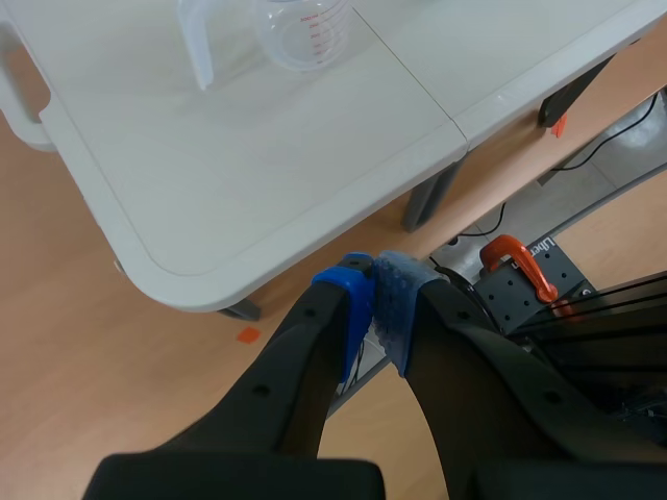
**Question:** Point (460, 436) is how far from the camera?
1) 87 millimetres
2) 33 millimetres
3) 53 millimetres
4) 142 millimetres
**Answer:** 1

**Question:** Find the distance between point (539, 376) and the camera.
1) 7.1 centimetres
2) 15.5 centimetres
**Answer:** 1

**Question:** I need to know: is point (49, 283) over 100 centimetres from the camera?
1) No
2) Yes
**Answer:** 1

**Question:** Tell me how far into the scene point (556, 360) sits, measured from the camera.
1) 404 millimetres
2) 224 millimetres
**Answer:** 1

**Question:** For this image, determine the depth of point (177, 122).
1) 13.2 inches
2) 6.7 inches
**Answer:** 1

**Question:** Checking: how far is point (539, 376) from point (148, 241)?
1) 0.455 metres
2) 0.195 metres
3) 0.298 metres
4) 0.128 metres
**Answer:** 3

